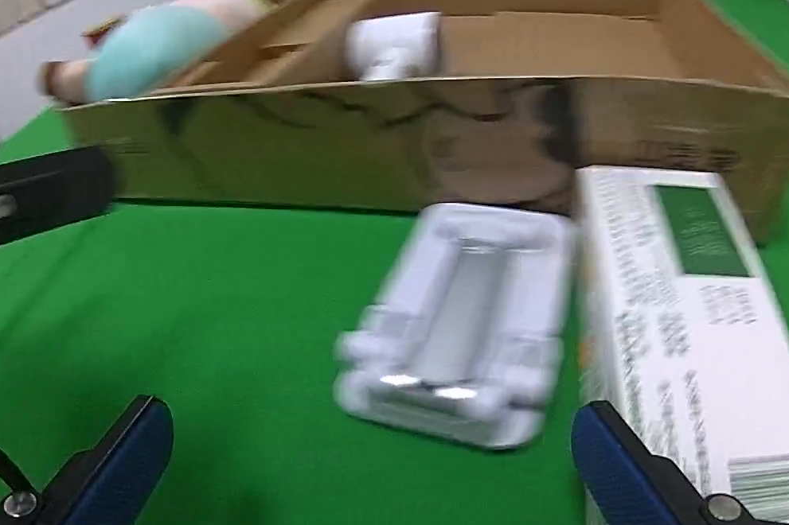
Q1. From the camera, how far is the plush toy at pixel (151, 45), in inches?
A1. 11.1

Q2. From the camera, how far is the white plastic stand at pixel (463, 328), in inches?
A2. 6.5

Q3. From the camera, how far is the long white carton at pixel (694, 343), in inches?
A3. 4.9

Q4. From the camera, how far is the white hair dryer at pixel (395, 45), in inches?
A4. 11.8

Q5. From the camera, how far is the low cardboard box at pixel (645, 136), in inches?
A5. 6.9

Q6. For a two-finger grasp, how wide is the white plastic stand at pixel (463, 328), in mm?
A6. 70

